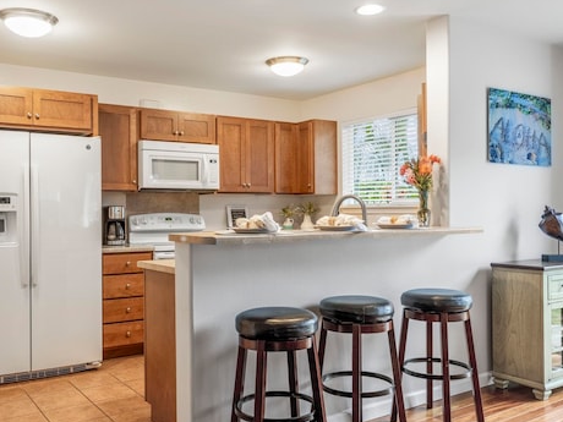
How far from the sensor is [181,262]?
2576mm

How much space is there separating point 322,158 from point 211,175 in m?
1.28

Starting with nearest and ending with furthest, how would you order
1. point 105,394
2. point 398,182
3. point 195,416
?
point 195,416 → point 105,394 → point 398,182

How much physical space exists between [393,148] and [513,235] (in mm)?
1628

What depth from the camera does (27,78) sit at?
4631 mm

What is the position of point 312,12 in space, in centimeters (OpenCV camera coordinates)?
(19, -125, 349)

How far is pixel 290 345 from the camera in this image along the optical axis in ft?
7.62

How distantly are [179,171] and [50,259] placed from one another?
4.92 ft

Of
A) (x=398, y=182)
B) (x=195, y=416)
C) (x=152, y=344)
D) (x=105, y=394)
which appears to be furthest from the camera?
(x=398, y=182)

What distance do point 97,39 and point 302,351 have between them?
105 inches

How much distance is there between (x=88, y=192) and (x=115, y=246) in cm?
70

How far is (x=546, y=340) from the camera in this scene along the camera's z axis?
11.4 feet

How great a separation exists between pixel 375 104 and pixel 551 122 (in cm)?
167

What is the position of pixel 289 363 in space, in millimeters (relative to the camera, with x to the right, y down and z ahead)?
(37, 737, 2628)

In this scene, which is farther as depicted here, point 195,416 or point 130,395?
point 130,395

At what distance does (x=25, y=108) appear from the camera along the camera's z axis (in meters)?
4.07

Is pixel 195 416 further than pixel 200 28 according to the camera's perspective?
No

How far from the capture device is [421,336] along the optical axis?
3445mm

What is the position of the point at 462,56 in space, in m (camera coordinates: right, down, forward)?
(1.18, -1.01, 3.68)

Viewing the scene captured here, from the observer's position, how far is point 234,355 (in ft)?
8.74

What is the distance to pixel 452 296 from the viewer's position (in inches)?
116

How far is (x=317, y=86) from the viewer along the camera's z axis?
561cm

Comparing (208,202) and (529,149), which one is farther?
(208,202)
